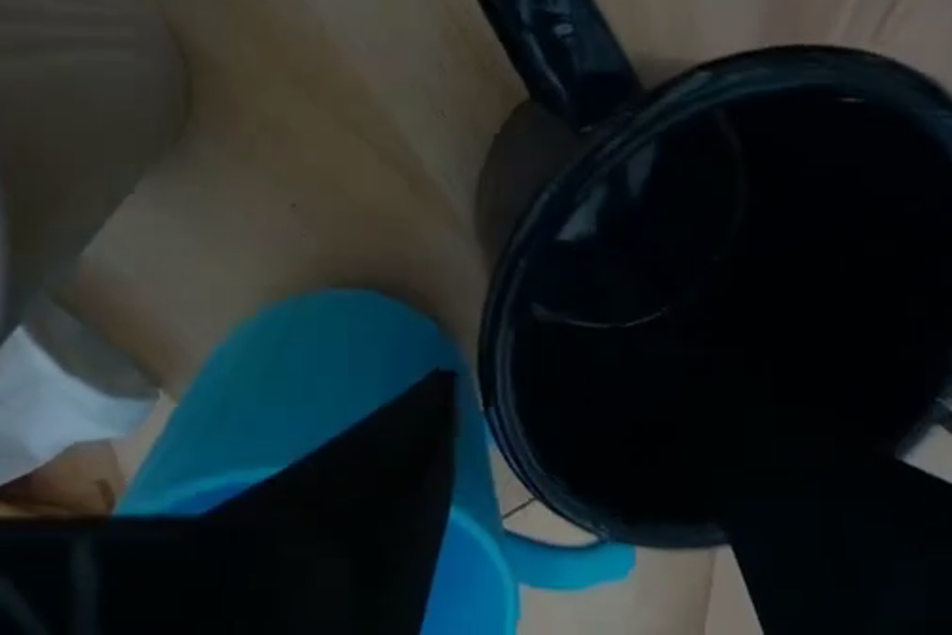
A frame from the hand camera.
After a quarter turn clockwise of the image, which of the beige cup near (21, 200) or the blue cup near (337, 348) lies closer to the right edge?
the beige cup
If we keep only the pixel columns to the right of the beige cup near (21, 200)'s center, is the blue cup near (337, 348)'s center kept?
yes
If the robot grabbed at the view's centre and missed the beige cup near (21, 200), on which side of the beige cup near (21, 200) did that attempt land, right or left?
right
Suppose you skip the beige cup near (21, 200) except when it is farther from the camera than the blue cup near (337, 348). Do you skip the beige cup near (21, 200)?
yes
